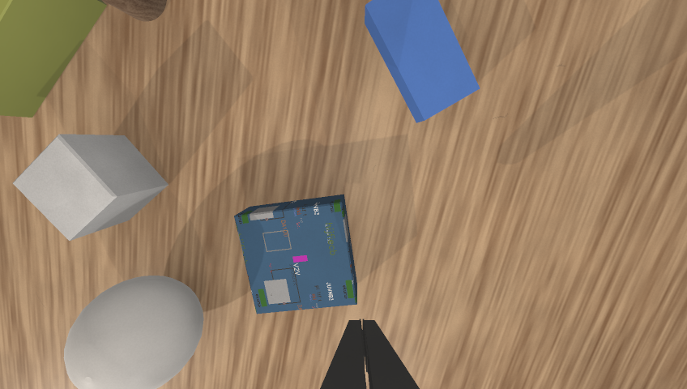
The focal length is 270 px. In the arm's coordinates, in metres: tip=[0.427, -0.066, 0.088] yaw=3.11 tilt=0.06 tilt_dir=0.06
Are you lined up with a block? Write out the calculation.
Block: at (420, 53)
Where the gripper would land: (361, 275)
Error right in the image ≈ 0.028 m
Error up in the image ≈ 0.135 m
Image right, in the arm's axes = (cos(yaw), sin(yaw)) = (cos(3.11), sin(3.11)) = (-1.000, 0.032)
Image up, in the arm's axes = (-sin(yaw), cos(yaw)) = (-0.032, -1.000)
Move = error right × image right + error up × image up = 0.028 × (-1.000, 0.032) + 0.135 × (-0.032, -1.000) = (-0.032, -0.134) m
Goal = tip + move = (0.427, -0.066) + (-0.032, -0.134) = (0.395, -0.200) m
Length of the move = √((-0.032)² + (-0.134)²) = 0.138 m
Lined up (within 0.02 m)? 0.138 ≥ 0.02, so no
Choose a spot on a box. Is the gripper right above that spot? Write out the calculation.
Box: at (298, 254)
Where the gripper would land: (361, 275)
Error right in the image ≈ -0.038 m
Error up in the image ≈ 0.025 m
Image right, in the arm's axes = (cos(yaw), sin(yaw)) = (cos(3.11), sin(3.11)) = (-1.000, 0.032)
Image up, in the arm's axes = (-sin(yaw), cos(yaw)) = (-0.032, -1.000)
Move = error right × image right + error up × image up = -0.038 × (-1.000, 0.032) + 0.025 × (-0.032, -1.000) = (0.037, -0.026) m
Goal = tip + move = (0.427, -0.066) + (0.037, -0.026) = (0.464, -0.092) m
Length of the move = √(0.037² + (-0.026)²) = 0.045 m
Lined up (within 0.02 m)? 0.045 ≥ 0.02, so no
